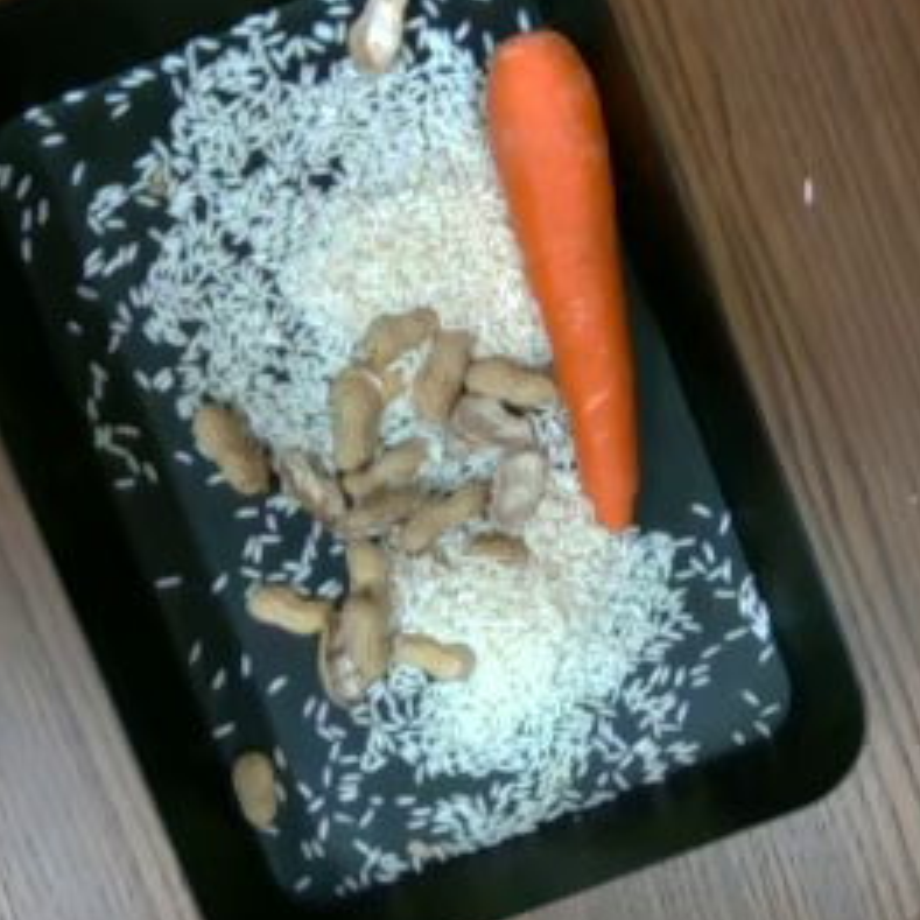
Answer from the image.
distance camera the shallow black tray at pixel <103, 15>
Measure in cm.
Approx. 30 centimetres
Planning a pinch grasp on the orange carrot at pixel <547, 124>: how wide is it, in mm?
Approx. 24 millimetres
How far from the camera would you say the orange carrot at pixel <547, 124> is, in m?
Approx. 0.29 metres
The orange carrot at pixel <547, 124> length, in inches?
Approx. 5 inches
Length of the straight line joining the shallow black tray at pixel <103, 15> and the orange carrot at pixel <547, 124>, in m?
Approx. 0.12 metres
